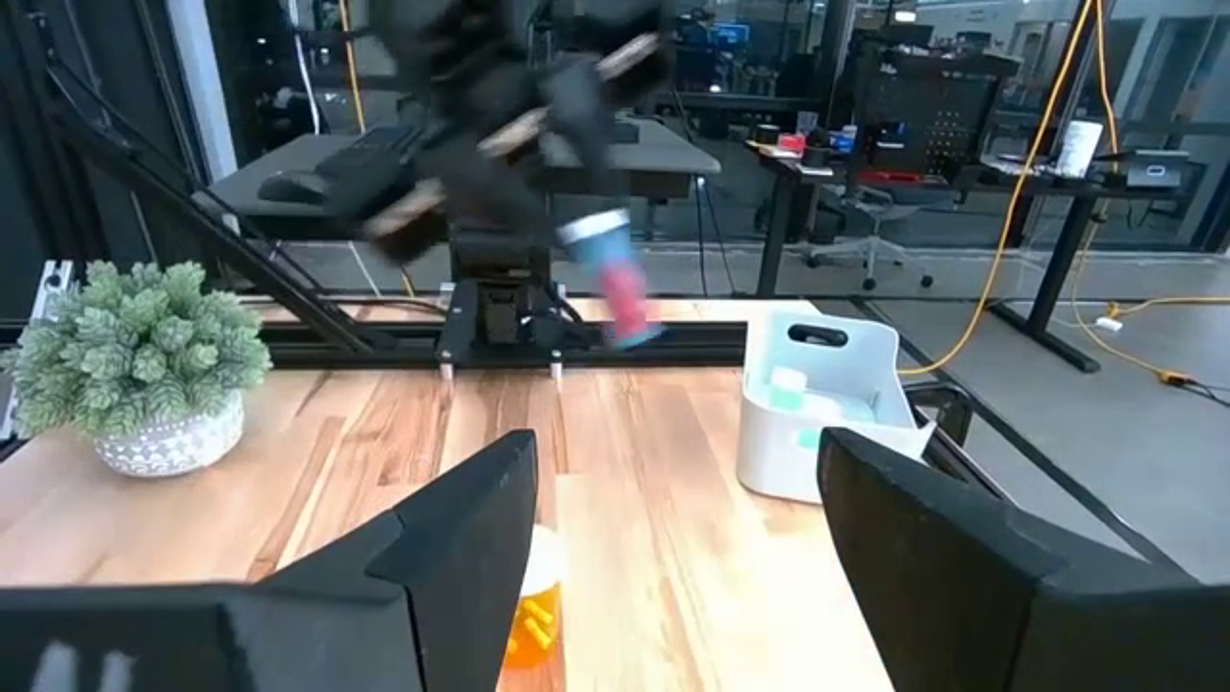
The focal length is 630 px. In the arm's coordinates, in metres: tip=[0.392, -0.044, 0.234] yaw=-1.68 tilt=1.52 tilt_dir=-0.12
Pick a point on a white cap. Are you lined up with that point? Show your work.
White cap: pixel (544, 568)
Going straight down, the gripper lands: below the picture
Offset right in the picture ~ -0.039 m
Offset up in the picture ~ 0.157 m
Picture right, in the arm's axes = (cos(yaw), sin(yaw)) = (cos(-1.68), sin(-1.68)) = (-0.109, -0.994)
Picture up, in the arm's axes = (-sin(yaw), cos(yaw)) = (0.994, -0.109)
Move = offset right * picture right + offset up * picture up = -0.039 * (-0.109, -0.994) + 0.157 * (0.994, -0.109) = (0.160, 0.022) m
New position = tip + move = (0.392, -0.044) + (0.160, 0.022) = (0.552, -0.022) m
Length of the move = sqrt(0.160**2 + 0.022**2) = 0.162 m
Lined up (within 0.02 m)? 0.162 >= 0.02, so no
